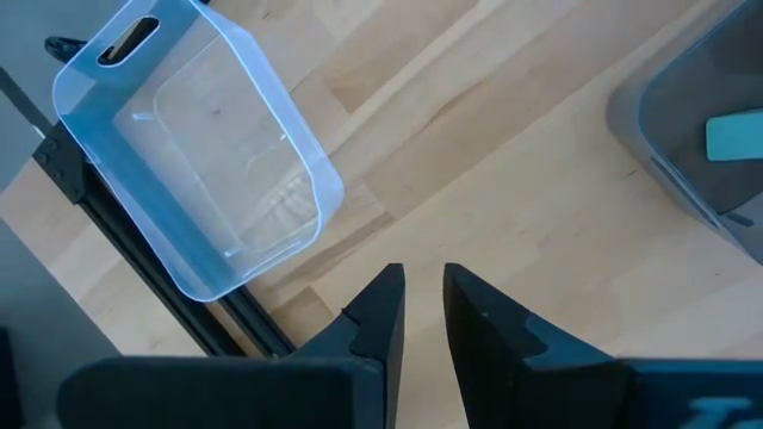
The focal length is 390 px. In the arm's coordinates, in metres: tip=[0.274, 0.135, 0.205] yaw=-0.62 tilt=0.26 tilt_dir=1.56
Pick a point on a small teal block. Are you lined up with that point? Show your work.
Small teal block: pixel (734, 130)
Where the gripper would land: (436, 205)
Error right in the image ≈ 0.197 m
Error up in the image ≈ 0.057 m
Image right, in the arm's axes = (cos(yaw), sin(yaw)) = (cos(-0.62), sin(-0.62)) = (0.814, -0.581)
Image up, in the arm's axes = (-sin(yaw), cos(yaw)) = (0.581, 0.814)
Move = error right × image right + error up × image up = 0.197 × (0.814, -0.581) + 0.057 × (0.581, 0.814) = (0.193, -0.068) m
New position = tip + move = (0.274, 0.135) + (0.193, -0.068) = (0.467, 0.067) m
Length of the move = √(0.193² + (-0.068)²) = 0.205 m
Lined up (within 0.02 m)? 0.205 ≥ 0.02, so no
